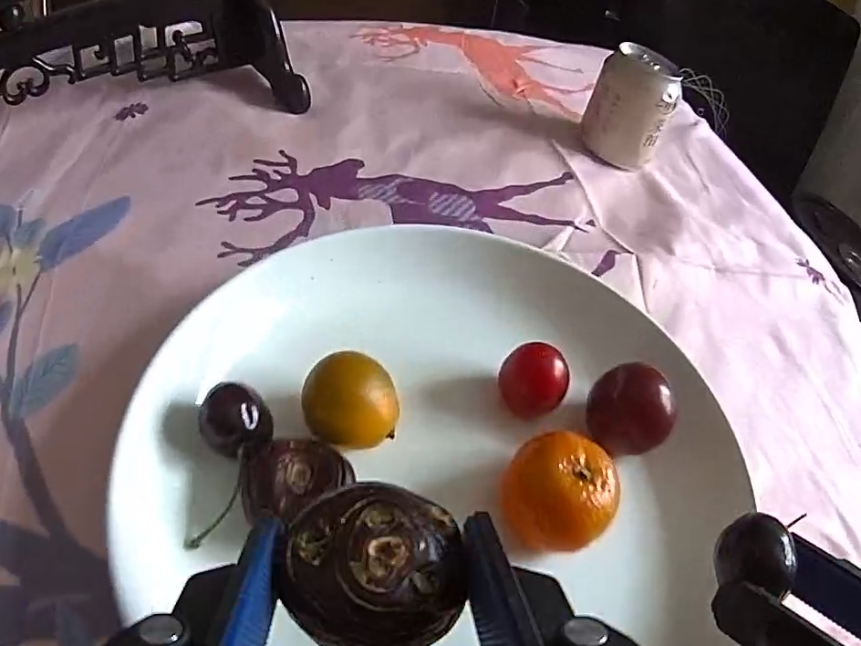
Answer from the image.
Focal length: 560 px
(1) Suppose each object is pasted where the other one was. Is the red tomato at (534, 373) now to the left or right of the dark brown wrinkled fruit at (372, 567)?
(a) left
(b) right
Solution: (a)
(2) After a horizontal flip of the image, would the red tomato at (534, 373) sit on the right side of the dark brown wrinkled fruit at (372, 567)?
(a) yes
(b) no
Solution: (b)
